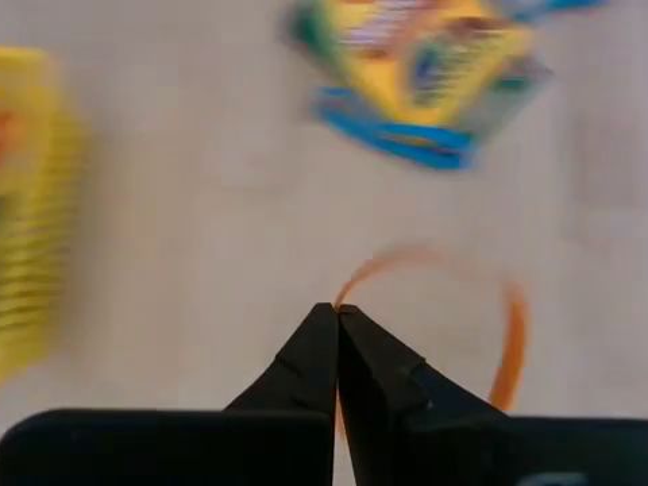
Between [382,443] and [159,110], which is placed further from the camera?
[159,110]

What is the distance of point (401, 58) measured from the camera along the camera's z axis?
21.4 centimetres

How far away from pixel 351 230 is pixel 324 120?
0.189ft

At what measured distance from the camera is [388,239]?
0.217 m

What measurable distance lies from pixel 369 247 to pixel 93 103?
16.6 centimetres

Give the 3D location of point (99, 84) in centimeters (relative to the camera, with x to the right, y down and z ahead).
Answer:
(-12.2, -8.6, 22.8)

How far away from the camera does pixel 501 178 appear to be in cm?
21.9

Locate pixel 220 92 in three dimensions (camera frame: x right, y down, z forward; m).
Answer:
(-0.055, -0.079, 0.227)

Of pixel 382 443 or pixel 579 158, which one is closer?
pixel 382 443

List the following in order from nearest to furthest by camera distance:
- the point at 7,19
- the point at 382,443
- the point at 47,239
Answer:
the point at 382,443
the point at 47,239
the point at 7,19

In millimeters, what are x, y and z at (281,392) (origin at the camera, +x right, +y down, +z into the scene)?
(-6, 22, 63)

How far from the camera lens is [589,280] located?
21.4cm

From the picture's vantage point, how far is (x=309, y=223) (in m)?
0.219

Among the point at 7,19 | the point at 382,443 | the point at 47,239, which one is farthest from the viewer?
the point at 7,19

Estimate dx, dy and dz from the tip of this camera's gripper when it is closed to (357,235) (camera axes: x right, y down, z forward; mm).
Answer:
(14, -24, 108)

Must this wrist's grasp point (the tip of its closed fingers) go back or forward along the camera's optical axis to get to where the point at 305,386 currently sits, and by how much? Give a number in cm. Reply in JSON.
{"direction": "back", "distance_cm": 4.5}

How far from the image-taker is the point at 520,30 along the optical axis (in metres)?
0.216

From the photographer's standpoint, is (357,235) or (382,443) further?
(357,235)

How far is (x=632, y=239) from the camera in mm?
216

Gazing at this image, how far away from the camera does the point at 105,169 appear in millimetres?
223

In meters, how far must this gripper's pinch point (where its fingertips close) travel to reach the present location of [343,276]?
0.106

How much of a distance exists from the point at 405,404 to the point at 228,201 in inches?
6.90

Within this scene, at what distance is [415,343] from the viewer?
0.212 metres

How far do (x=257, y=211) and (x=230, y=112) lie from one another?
0.178 ft

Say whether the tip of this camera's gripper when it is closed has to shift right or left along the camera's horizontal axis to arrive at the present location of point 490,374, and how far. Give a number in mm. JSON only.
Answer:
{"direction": "right", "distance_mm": 76}

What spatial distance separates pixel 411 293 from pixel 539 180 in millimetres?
83
